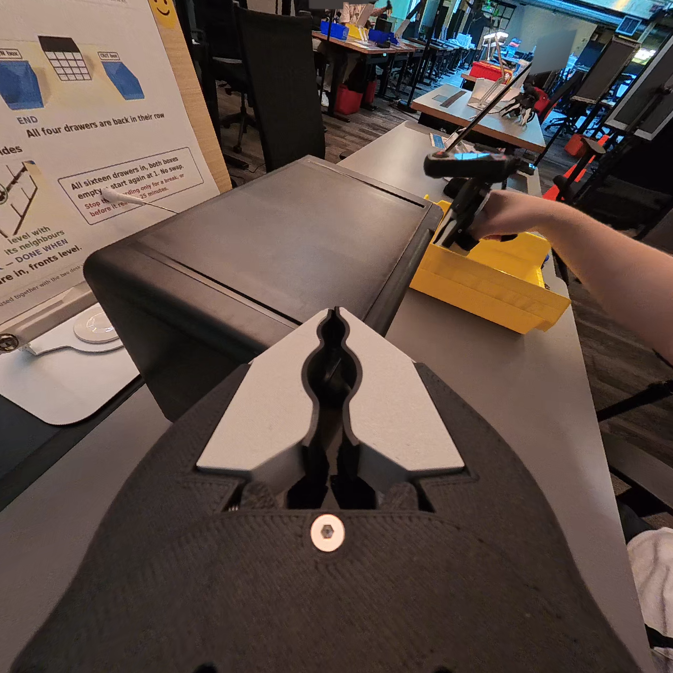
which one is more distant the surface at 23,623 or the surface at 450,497 surface at 23,623
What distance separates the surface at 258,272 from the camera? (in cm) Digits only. 16.7
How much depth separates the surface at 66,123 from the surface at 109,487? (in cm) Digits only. 5.6
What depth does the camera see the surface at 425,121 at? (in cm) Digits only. 168.8
